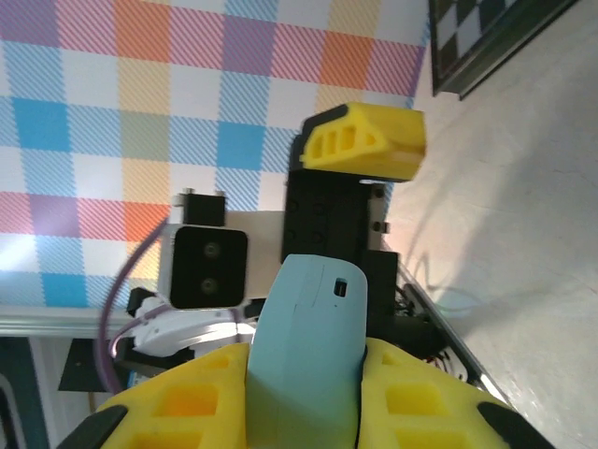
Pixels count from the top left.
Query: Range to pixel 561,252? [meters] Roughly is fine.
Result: 0.33 m.
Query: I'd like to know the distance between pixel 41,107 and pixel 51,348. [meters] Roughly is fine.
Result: 3.04 m.
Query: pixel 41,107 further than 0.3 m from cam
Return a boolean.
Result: True
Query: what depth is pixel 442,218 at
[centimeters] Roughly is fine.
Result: 52 cm.
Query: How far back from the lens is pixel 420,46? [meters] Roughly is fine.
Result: 0.66 m.
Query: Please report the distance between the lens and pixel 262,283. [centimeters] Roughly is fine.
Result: 21 cm.
